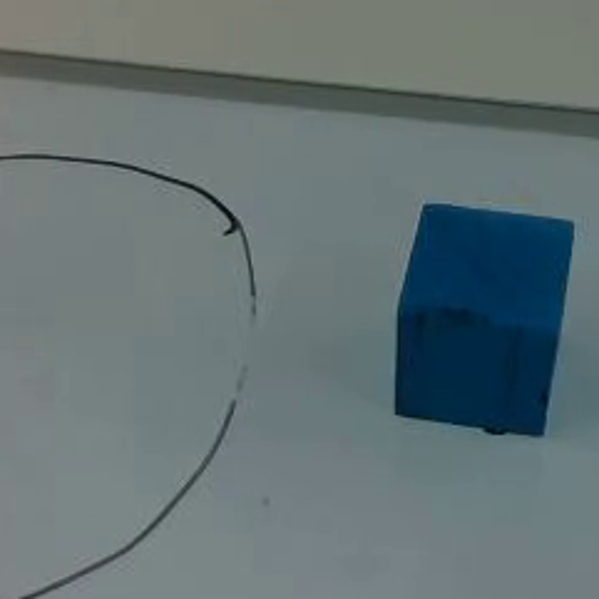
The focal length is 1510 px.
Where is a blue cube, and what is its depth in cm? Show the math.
Position in the image: (483, 316)
Edge pixels: (463, 426), (496, 210)
Apparent size = sqrt((496 - 463)**2 + (426 - 210)**2) = 219 px
Actual size ~ 7.0 cm
Depth = focal length * actual size / apparent size = 1510 * 7.0 / 219 = 48.3 cm
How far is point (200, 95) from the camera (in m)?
0.61
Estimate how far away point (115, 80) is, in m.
0.62
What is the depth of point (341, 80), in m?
0.62
